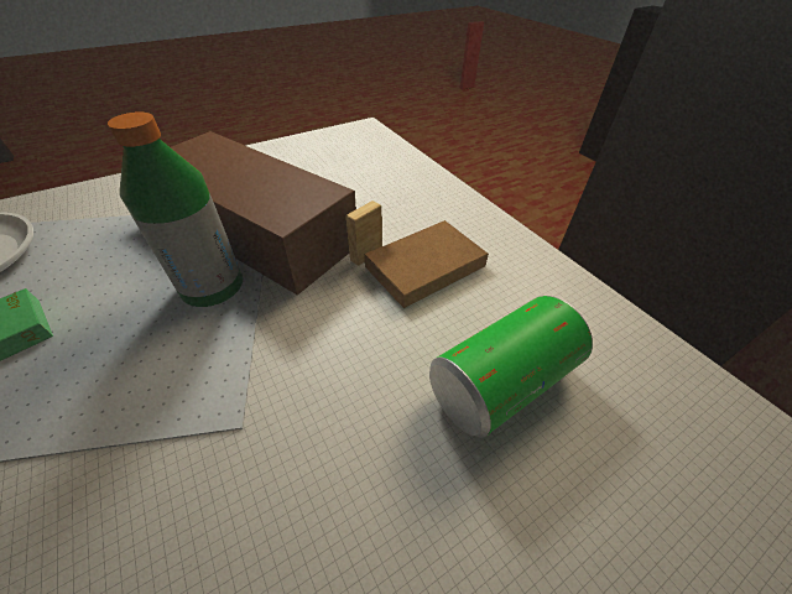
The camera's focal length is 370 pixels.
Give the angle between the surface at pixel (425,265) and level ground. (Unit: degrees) 0 degrees
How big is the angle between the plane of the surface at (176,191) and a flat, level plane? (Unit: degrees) 61 degrees
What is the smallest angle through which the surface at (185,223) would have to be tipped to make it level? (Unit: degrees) 90 degrees
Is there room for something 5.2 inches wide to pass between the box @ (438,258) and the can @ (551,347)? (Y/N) N
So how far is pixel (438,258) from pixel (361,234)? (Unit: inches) 3.4 inches
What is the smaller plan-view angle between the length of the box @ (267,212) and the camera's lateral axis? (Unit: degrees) 35 degrees
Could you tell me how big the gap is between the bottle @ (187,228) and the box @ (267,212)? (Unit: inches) 0.4 inches
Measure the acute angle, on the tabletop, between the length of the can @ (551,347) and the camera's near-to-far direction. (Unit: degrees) 55 degrees
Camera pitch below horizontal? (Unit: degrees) 47 degrees
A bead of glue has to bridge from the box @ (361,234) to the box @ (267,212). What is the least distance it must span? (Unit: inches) 0.3 inches
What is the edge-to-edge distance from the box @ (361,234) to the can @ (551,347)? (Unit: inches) 6.5 inches
